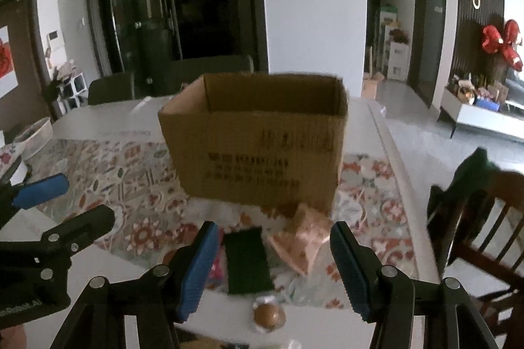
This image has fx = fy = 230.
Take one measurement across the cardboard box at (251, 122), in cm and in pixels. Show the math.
Physical size ≈ 20.2 cm
Edges: (242, 203), (257, 73)
Size in pixels = √((257 - 242)² + (203 - 73)²) = 131 px
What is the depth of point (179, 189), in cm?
36.7
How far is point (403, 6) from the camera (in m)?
2.599
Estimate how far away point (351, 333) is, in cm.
18.2
